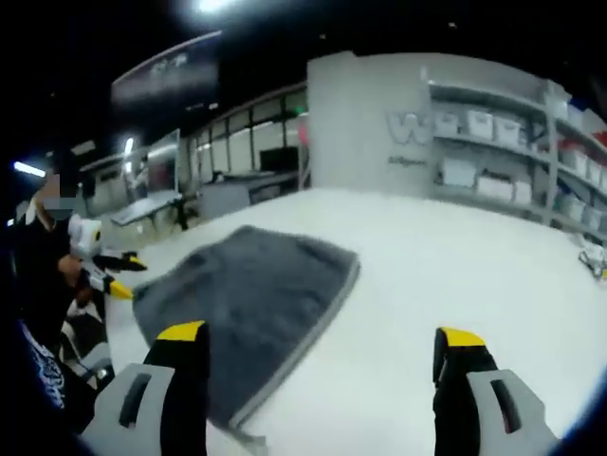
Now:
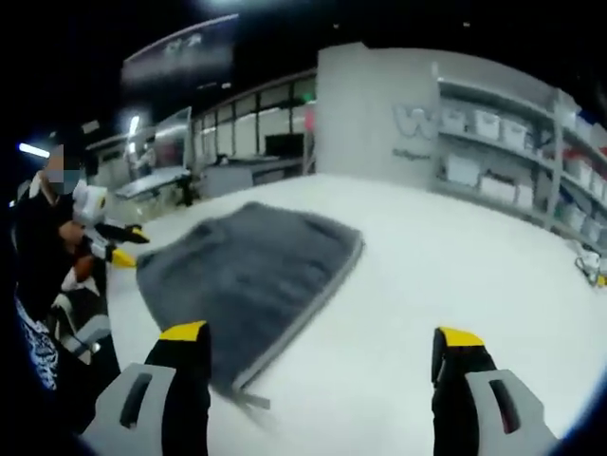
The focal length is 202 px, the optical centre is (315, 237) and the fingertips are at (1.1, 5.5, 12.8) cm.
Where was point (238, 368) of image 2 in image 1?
[235, 406]
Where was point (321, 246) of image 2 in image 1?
[315, 273]
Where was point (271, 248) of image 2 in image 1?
[265, 277]
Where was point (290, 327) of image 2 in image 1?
[285, 363]
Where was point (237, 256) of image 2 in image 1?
[231, 286]
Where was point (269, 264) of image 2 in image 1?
[263, 295]
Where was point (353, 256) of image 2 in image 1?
[349, 281]
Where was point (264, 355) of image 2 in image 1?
[259, 393]
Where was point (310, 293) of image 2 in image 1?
[305, 325]
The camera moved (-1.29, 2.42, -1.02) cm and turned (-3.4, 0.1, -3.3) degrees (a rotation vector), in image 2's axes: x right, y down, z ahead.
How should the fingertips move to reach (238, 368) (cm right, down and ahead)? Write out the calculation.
In image 1: (235, 406)
Lens distortion: too large to triangulate
Depth by eye ≈ 14.2 cm
Right of the camera ≈ -6.9 cm
Down from the camera ≈ 11.6 cm
Offset = (right, down, depth) - fingertips = (-6.9, 11.6, 14.2) - (1.1, 5.5, 12.8) = (-8.0, 6.1, 1.4) cm
Is that point where the fingertips would close? no
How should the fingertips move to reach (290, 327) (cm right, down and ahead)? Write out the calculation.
In image 1: (285, 363)
Lens distortion: too large to triangulate
Depth by eye ≈ 19.6 cm
Right of the camera ≈ -2.7 cm
Down from the camera ≈ 9.4 cm
Offset = (right, down, depth) - fingertips = (-2.7, 9.4, 19.6) - (1.1, 5.5, 12.8) = (-3.8, 3.9, 6.8) cm
Is that point where the fingertips would close? no
